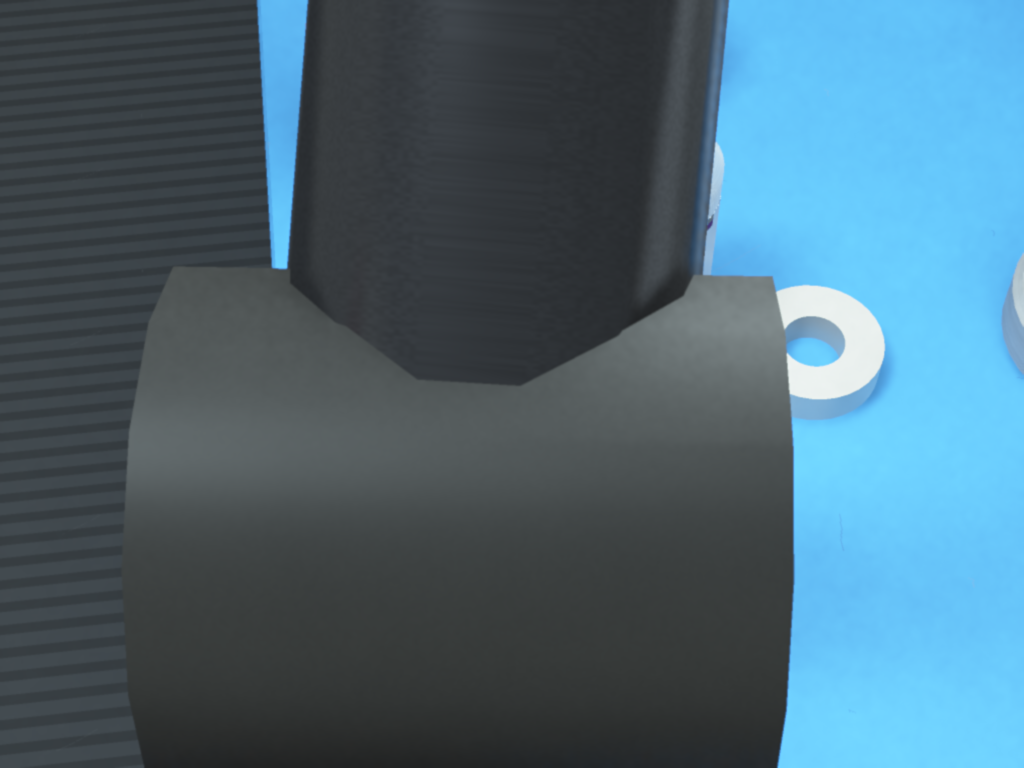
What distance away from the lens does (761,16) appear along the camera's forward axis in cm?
108.7

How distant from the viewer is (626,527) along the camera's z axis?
0.227 m

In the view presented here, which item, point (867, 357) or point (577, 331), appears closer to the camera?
point (577, 331)

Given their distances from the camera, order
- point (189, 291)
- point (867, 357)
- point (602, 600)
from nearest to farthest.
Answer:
point (602, 600) < point (189, 291) < point (867, 357)

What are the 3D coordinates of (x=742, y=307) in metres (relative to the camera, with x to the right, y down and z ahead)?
(0.031, -0.010, 0.245)

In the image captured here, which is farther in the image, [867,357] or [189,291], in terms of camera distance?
[867,357]

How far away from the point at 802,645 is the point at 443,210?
2.136 feet

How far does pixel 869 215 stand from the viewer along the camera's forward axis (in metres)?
0.999

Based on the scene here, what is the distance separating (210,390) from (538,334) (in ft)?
0.140

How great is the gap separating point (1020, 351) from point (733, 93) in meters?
0.234

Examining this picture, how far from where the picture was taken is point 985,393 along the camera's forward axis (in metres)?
0.931

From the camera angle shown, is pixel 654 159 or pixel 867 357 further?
pixel 867 357

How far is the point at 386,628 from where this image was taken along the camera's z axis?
0.752 ft

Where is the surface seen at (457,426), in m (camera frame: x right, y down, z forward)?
(-0.007, 0.005, 0.231)

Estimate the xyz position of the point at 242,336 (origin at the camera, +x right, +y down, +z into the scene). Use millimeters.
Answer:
(-35, -6, 239)

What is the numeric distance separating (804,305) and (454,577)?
73.3 centimetres

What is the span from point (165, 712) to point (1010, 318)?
0.762 metres

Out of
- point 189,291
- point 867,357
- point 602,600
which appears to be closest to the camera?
point 602,600

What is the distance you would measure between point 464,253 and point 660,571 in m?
0.047

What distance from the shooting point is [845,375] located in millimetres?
915

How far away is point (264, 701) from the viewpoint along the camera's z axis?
0.233 meters

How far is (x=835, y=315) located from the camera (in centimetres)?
93.7

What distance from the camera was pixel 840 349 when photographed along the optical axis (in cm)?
94.0
